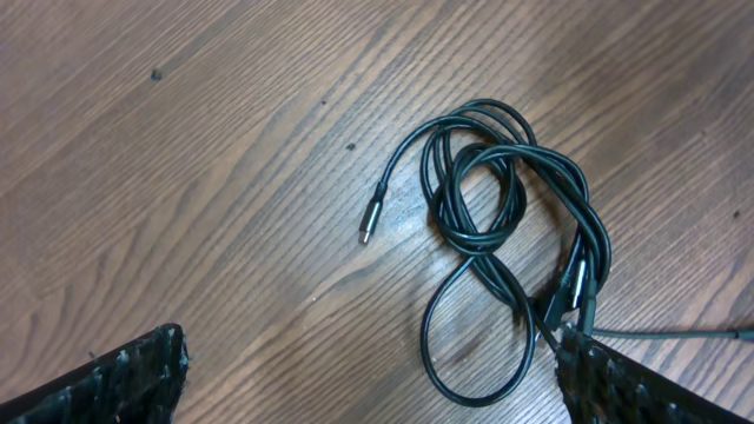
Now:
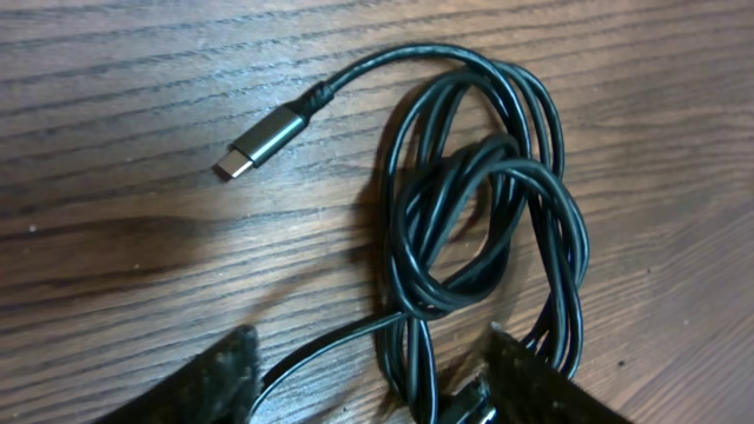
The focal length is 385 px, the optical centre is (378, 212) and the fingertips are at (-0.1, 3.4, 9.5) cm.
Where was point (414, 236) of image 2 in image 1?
[448, 220]
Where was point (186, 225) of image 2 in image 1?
[361, 272]
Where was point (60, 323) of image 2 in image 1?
[339, 331]
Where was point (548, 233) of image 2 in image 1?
[544, 175]
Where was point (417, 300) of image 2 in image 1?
[475, 247]
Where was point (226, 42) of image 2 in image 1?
[337, 194]
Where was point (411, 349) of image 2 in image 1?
[493, 273]
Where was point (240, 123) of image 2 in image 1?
[359, 219]
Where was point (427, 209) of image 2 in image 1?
[446, 204]
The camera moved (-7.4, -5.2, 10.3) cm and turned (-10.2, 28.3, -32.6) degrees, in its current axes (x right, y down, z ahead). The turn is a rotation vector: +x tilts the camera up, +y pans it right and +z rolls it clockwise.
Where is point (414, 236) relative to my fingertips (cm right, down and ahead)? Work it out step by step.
Same point in image 1: (448, 220)
Lens distortion: small
With the camera's turn undone = (448, 220) rotated by (10.2, -28.3, 32.6) degrees = (267, 135)
Parallax in x = 267 - 414 = -147 px
Pixels from centre = 267 - 378 = -111 px
Depth = (focal length * move right - pixels from centre * move ahead) / parallax = (385 * (-7.4) - (-111) * 10.3) / (-147) = (-2849 - (-1143.3)) / (-147) = -1705.7 / (-147) = 11.6 cm
Right of the camera = (x - centre x) * depth / focal length = (414 - 378) * 11.6 / 385 = 1.1 cm
Down from the camera = (y - centre y) * depth / focal length = (236 - 212) * 11.6 / 385 = 0.7 cm
From the fingertips = (right, down, depth) - fingertips = (1.1, 0.7, 11.6) - (-0.1, 3.4, 9.5) = (1.2, -2.7, 2.1) cm
Between the fingers? no
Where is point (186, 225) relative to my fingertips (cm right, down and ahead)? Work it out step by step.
Same point in image 1: (361, 272)
Lens distortion: small
With the camera's turn undone = (361, 272) rotated by (10.2, -28.3, 32.6) degrees = (144, 128)
Parallax in y = 128 - 225 = -97 px
Pixels from centre = 128 - 212 = -84 px
Depth = (focal length * move down - pixels from centre * move ahead) / parallax = (385 * (-5.2) - (-84) * 10.3) / (-97) = (-2002 - (-865.2)) / (-97) = -1136.8 / (-97) = 11.7 cm
Right of the camera = (x - centre x) * depth / focal length = (186 - 378) * 11.7 / 385 = -5.8 cm
Down from the camera = (y - centre y) * depth / focal length = (225 - 212) * 11.7 / 385 = 0.4 cm
From the fingertips = (right, down, depth) - fingertips = (-5.8, 0.4, 11.7) - (-0.1, 3.4, 9.5) = (-5.7, -3.0, 2.2) cm
Between the fingers? no
